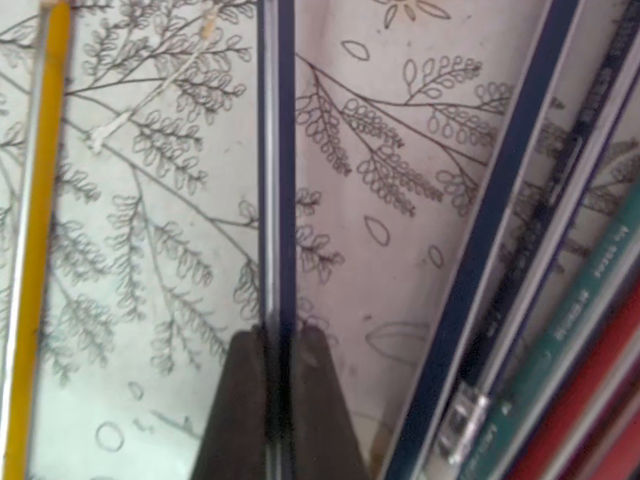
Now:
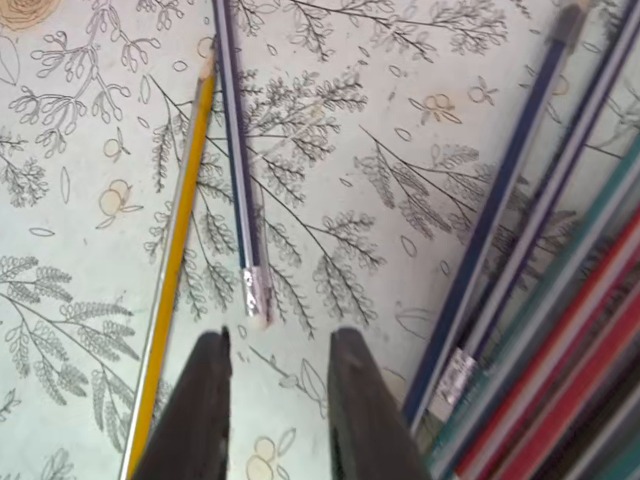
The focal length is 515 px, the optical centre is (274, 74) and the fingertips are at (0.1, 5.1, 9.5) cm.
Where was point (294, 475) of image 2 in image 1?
out of view
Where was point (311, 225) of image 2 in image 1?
[221, 218]
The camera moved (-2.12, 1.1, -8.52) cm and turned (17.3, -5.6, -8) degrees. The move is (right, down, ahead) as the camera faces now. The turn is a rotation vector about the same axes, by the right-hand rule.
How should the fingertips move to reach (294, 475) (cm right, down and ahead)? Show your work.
Same point in image 1: out of view, so can't triangulate
Estimated depth ≈ 16.4 cm
Right of the camera ≈ 0.6 cm
Down from the camera ≈ 11.9 cm
From the fingertips = (right, down, depth) - fingertips = (0.6, 11.9, 16.4) - (0.1, 5.1, 9.5) = (0.5, 6.8, 6.9) cm
Between the fingers? no
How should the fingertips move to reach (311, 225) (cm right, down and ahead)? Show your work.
Same point in image 1: (221, 218)
Lens distortion: small
Without the rotation = (221, 218) rotated by (-17.3, 5.6, 8) degrees = (234, 398)
Shift in y = 398 - 225 = 173 px
Pixels from centre = 398 - 74 = 324 px
Depth = (focal length × move down - pixels from centre × move ahead) / shift = (515 × 1.1 - 324 × (-8.52)) / 173 = (566.5 - (-2760.48)) / 173 = 3326.98 / 173 = 19.2 cm
Right of the camera ≈ 1.4 cm
Down from the camera ≈ 5.3 cm
From the fingertips = (right, down, depth) - fingertips = (1.4, 5.3, 19.2) - (0.1, 5.1, 9.5) = (1.3, 0.2, 9.7) cm
Between the fingers? no
